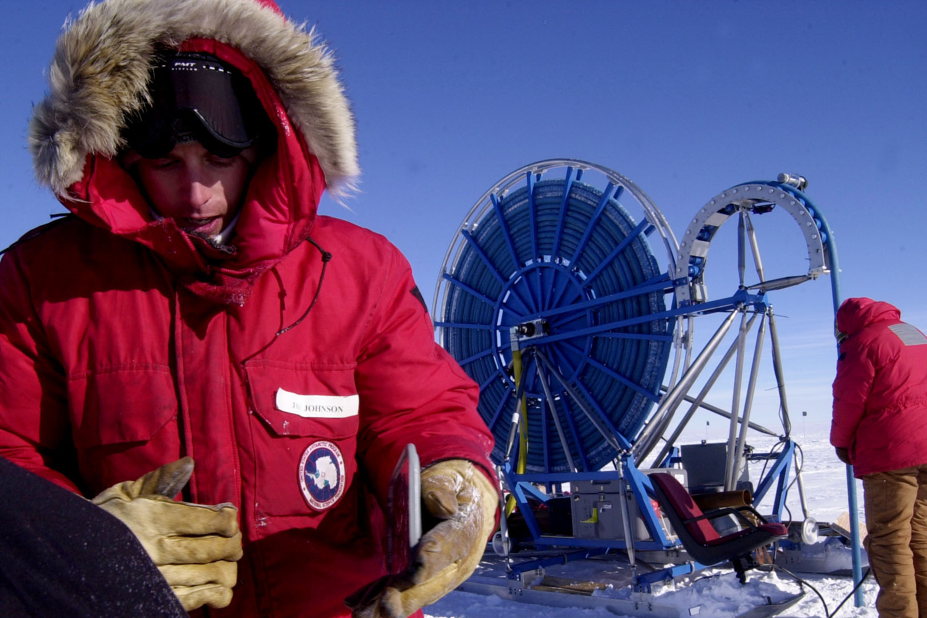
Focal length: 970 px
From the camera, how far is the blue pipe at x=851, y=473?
4.85 metres
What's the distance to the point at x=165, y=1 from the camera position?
2.14 metres
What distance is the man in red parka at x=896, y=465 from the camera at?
4.27 metres
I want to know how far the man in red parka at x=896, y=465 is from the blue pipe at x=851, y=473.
0.58 metres
